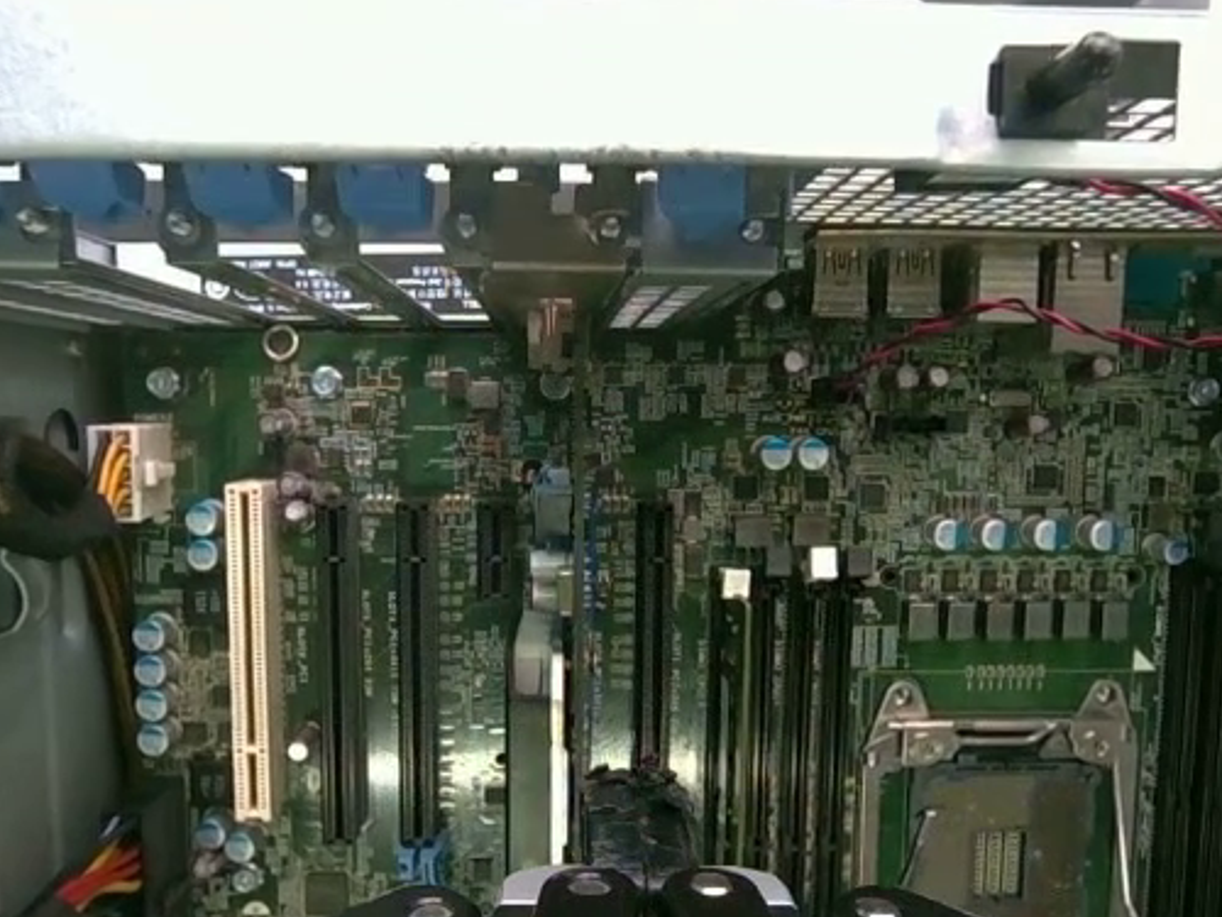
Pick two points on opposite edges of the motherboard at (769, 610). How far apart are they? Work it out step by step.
Physical span ~ 27.5 cm
Edges: (142, 609), (1180, 611)
Span in pixels = sqrt((1180 - 142)**2 + (611 - 609)**2) = 1038 px
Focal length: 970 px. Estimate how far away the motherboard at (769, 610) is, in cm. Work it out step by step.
Depth = focal length * physical span / span in pixels = 970 * 27.5 / 1038 = 25.7 cm
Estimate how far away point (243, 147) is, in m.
0.097
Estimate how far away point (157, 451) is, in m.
0.236
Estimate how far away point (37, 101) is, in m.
0.094
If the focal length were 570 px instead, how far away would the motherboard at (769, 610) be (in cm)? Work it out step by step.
Depth = focal length * physical span / span in pixels = 570 * 27.5 / 1038 = 15.1 cm
